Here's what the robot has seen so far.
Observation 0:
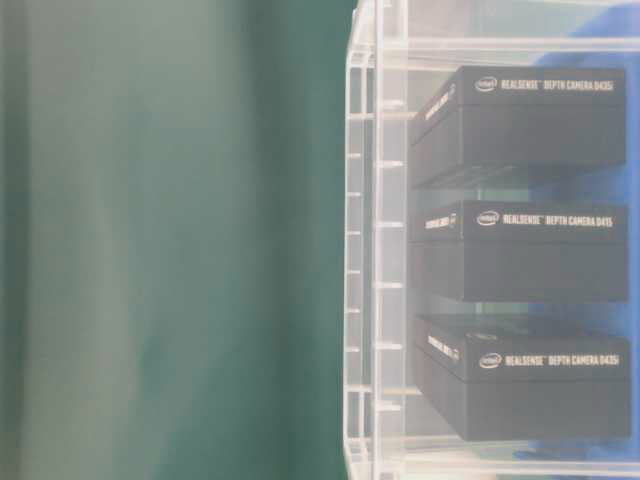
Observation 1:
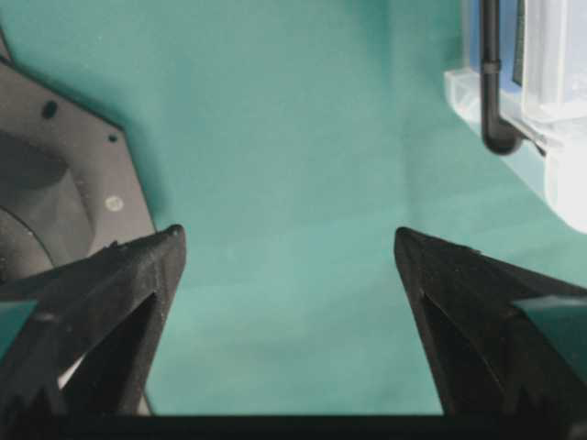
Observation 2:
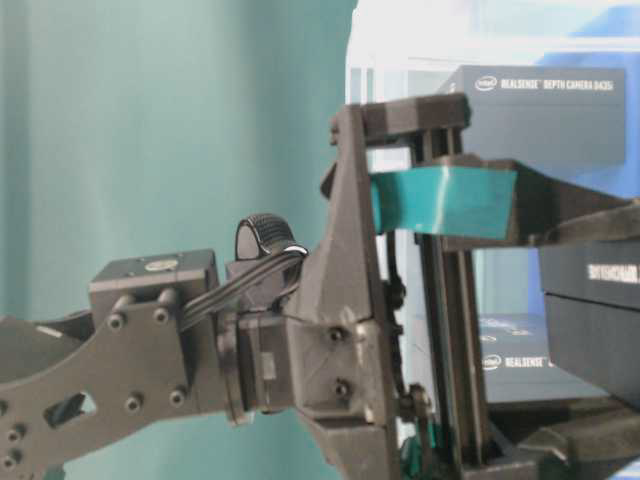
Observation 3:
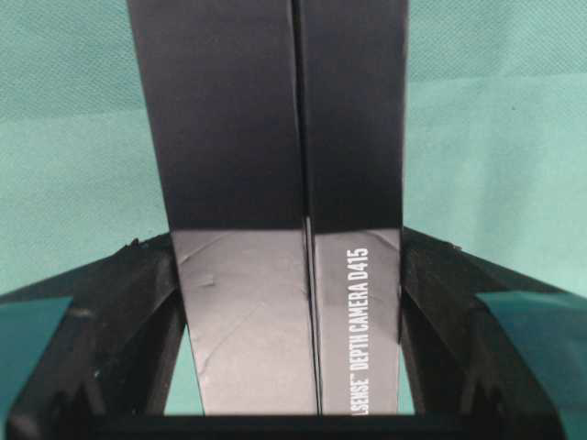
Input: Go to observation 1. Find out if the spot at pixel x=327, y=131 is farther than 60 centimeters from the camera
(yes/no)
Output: no
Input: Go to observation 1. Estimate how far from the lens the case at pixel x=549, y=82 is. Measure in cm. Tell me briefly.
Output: Around 23.1 centimeters.
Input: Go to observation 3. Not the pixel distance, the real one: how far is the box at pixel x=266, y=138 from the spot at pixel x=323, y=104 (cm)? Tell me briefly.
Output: 1.3 centimeters
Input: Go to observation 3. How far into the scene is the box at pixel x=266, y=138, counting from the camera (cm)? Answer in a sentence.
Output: The depth is 11.6 centimeters.
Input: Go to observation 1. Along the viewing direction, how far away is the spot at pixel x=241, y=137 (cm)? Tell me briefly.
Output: Roughly 38.7 centimeters.
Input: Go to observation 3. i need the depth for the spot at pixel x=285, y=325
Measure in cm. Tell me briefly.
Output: Estimated at 13.6 centimeters.
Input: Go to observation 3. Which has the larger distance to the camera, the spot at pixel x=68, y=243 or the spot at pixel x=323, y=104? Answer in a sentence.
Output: The spot at pixel x=68, y=243, it's more distant.
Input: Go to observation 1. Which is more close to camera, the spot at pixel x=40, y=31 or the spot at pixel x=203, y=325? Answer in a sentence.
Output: The spot at pixel x=40, y=31 is closest.
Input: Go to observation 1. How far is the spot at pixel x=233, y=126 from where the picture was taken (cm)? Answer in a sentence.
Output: It's 38.3 centimeters away.
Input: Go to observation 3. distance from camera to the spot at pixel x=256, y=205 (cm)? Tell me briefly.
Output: 12.3 centimeters.
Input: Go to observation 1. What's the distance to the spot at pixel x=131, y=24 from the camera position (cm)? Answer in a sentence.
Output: I'd estimate 34.7 centimeters.
